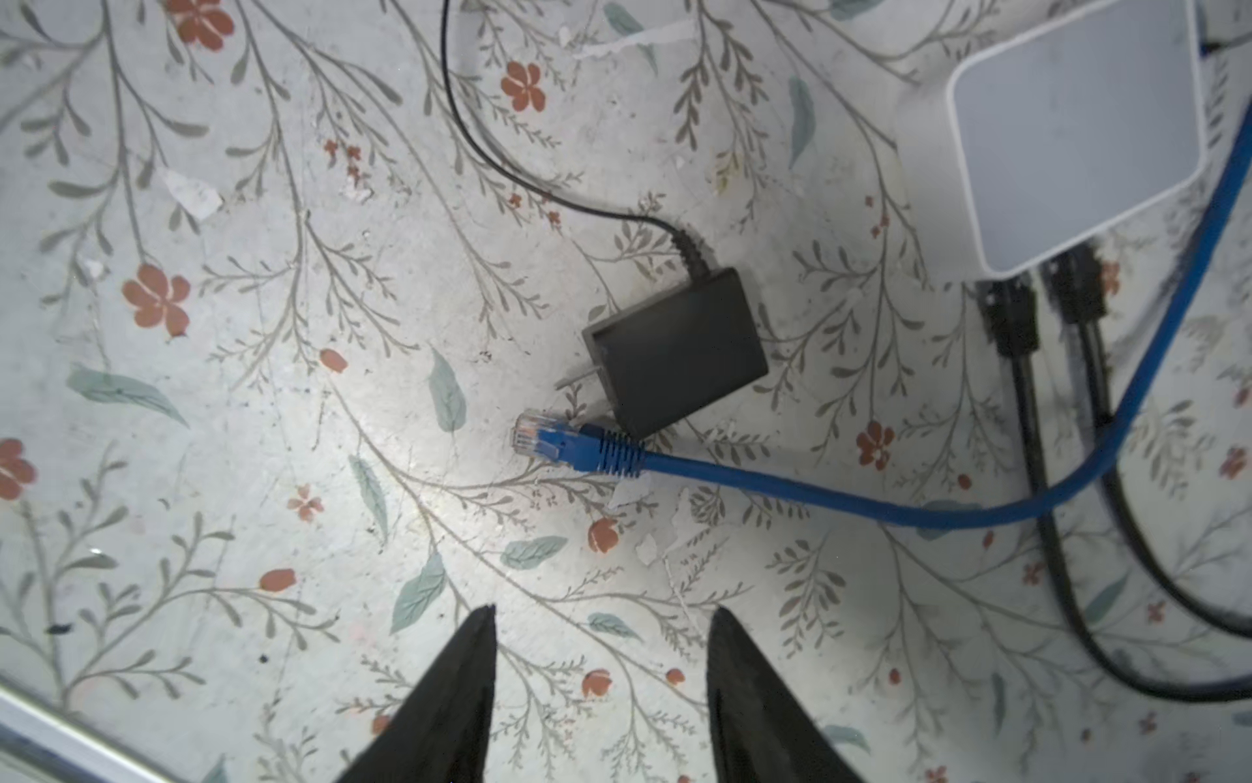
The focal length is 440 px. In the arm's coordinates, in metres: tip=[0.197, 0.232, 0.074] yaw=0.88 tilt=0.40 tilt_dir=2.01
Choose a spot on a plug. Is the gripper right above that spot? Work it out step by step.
Plug: at (540, 439)
Where the gripper would land: (566, 510)
Offset right in the image ≈ -0.009 m
Offset up in the image ≈ 0.027 m
Image right, in the arm's axes = (cos(yaw), sin(yaw)) = (cos(0.88), sin(0.88)) = (0.637, 0.771)
Image up, in the arm's axes = (-sin(yaw), cos(yaw)) = (-0.771, 0.637)
Move = offset right × image right + offset up × image up = -0.009 × (0.637, 0.771) + 0.027 × (-0.771, 0.637) = (-0.027, 0.010) m
Target = tip + move = (0.197, 0.232) + (-0.027, 0.010) = (0.170, 0.242) m
Length of the move = √((-0.027)² + 0.010²) = 0.029 m
Lined up (within 0.02 m)? 0.029 ≥ 0.02, so no
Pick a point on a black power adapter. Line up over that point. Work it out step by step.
Black power adapter: at (677, 353)
Where the gripper would land: (566, 510)
Offset right in the image ≈ 0.032 m
Offset up in the image ≈ 0.054 m
Image right, in the arm's axes = (cos(yaw), sin(yaw)) = (cos(0.88), sin(0.88)) = (0.637, 0.771)
Image up, in the arm's axes = (-sin(yaw), cos(yaw)) = (-0.771, 0.637)
Move = offset right × image right + offset up × image up = 0.032 × (0.637, 0.771) + 0.054 × (-0.771, 0.637) = (-0.021, 0.059) m
Target = tip + move = (0.197, 0.232) + (-0.021, 0.059) = (0.176, 0.291) m
Length of the move = √((-0.021)² + 0.059²) = 0.063 m
Lined up already (within 0.02 m)? 0.063 ≥ 0.02, so no
